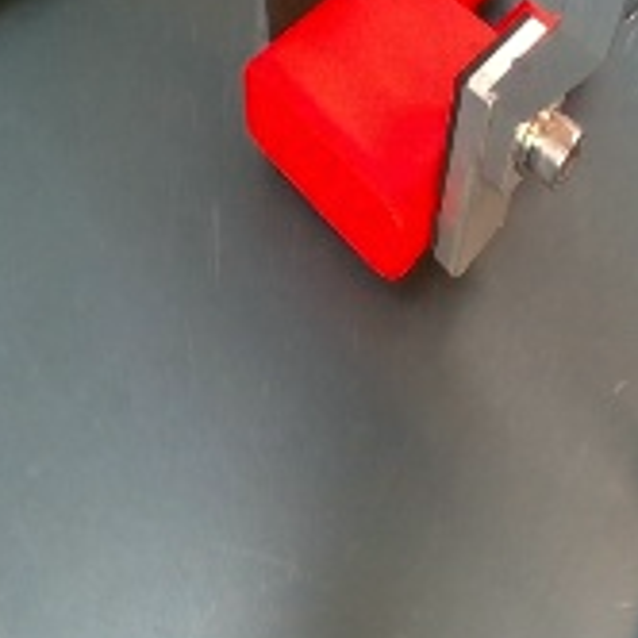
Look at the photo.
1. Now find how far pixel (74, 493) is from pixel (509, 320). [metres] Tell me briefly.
The actual distance between pixel (509, 320) and pixel (74, 493) is close to 0.099 m.
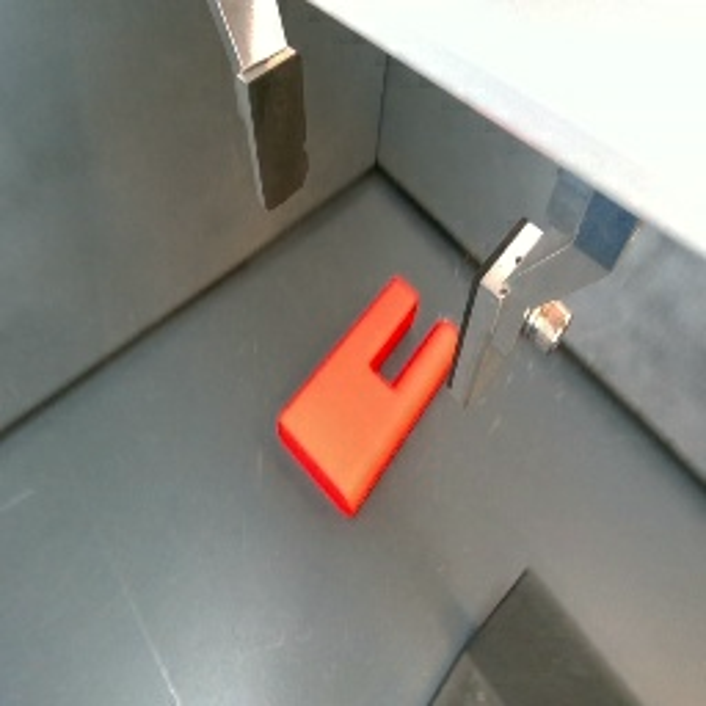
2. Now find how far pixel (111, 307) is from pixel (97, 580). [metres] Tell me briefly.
The actual distance between pixel (97, 580) and pixel (111, 307) is close to 0.106 m.
